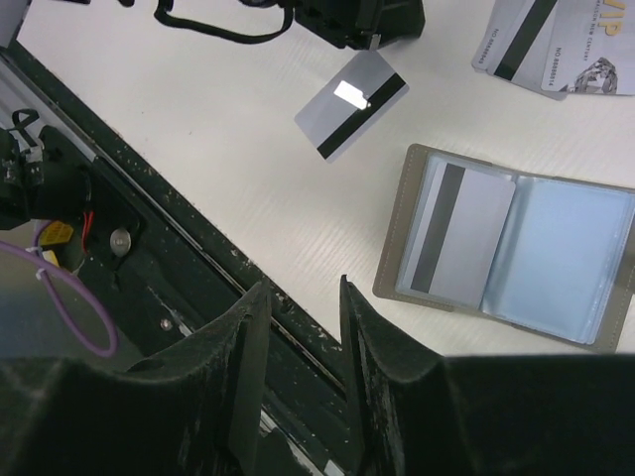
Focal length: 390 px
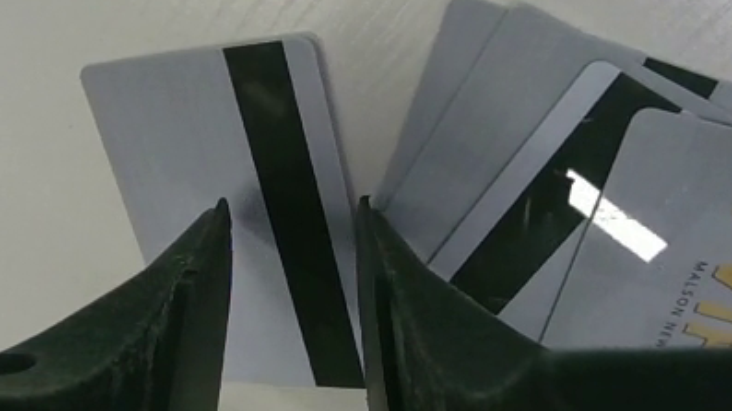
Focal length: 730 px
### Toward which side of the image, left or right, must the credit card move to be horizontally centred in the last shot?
right

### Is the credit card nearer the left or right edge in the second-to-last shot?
right

